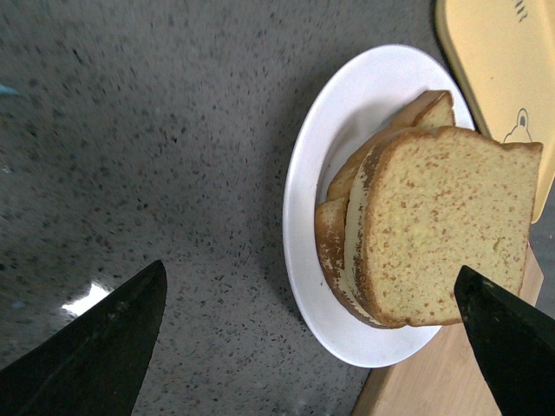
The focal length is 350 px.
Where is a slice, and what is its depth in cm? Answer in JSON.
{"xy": [446, 194], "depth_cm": 17.8}
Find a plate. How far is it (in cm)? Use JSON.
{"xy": [388, 75], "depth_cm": 20.0}
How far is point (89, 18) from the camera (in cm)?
13.2
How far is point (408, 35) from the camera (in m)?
0.258
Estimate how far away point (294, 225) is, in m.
0.164
